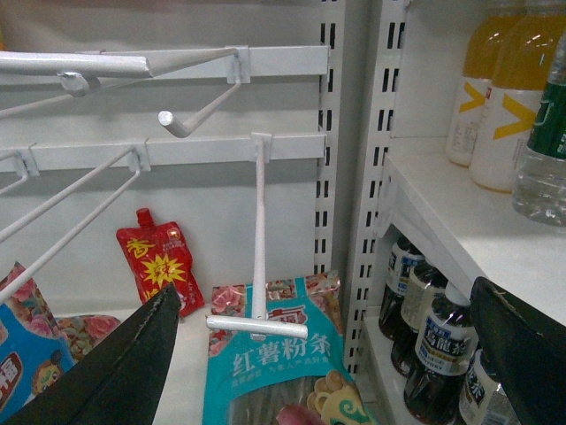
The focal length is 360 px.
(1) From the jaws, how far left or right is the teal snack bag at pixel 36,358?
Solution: Left by 23.8 centimeters.
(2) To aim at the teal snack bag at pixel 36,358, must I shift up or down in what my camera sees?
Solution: Down.
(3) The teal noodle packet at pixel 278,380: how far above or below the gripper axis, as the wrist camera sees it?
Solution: Down by 28.8 centimeters.
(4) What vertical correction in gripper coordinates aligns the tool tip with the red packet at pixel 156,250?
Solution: Down by 21.9 centimeters.
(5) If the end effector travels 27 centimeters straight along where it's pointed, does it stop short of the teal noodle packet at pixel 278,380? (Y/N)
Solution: N.
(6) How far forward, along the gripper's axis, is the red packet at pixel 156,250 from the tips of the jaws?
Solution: ~34.0 centimeters.
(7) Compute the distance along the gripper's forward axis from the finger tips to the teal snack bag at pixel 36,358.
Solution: ~14.1 centimeters.
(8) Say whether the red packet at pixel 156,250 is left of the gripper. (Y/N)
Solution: Y.
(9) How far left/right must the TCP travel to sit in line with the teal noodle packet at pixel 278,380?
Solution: Left by 2.2 centimeters.
